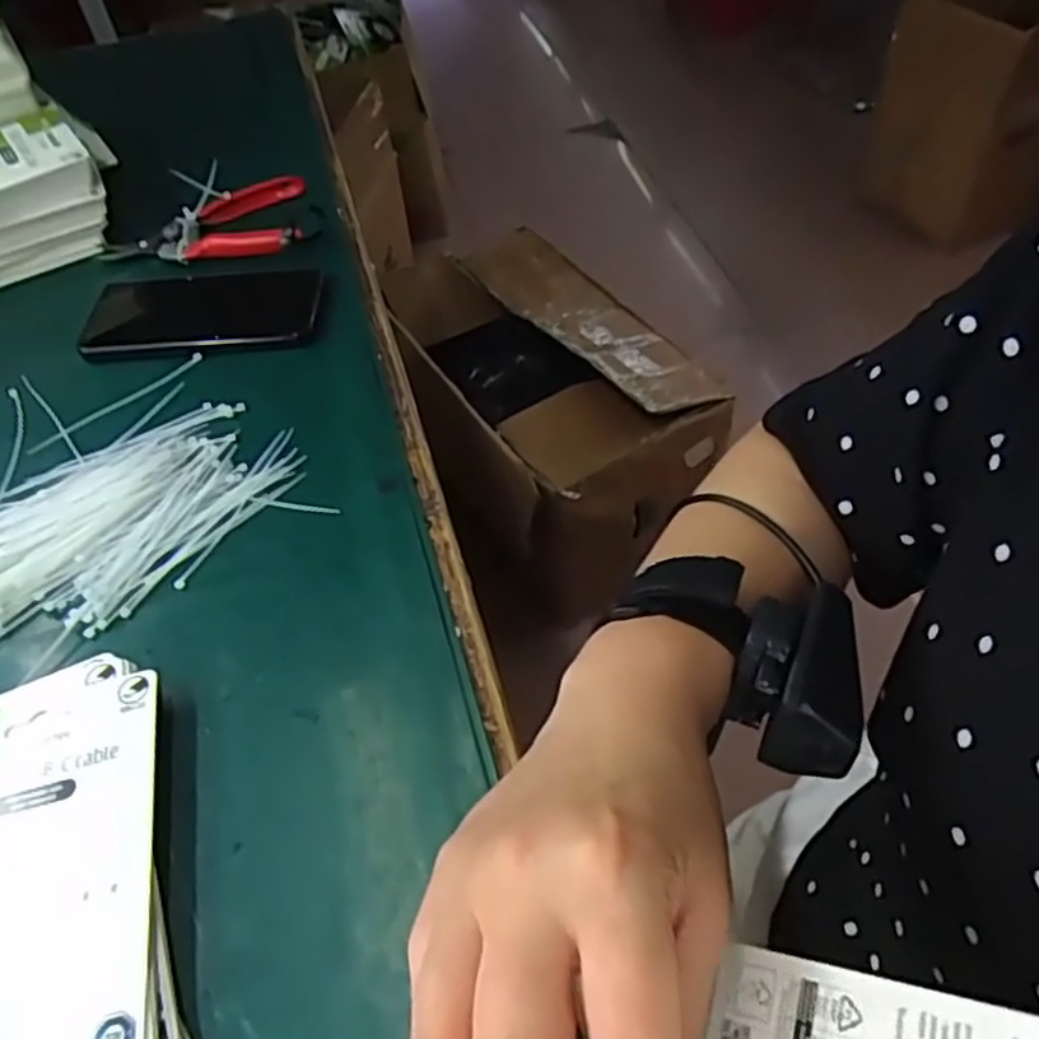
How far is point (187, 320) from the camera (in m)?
0.548
